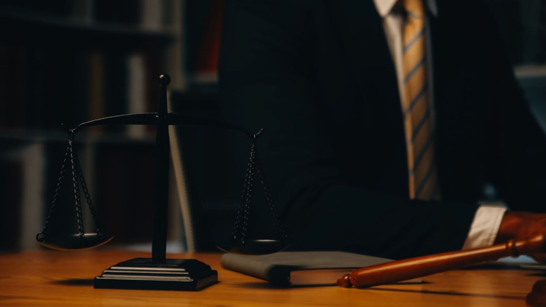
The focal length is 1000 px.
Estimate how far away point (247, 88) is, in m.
1.926
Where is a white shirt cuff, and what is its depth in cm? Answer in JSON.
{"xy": [484, 227], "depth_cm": 153.3}
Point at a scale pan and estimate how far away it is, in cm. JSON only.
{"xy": [73, 241], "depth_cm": 125.0}
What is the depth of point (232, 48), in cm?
201.5
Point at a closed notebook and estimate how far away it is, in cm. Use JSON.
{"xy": [300, 266], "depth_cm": 123.8}
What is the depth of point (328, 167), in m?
1.838
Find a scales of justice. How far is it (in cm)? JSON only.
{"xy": [158, 259], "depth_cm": 123.1}
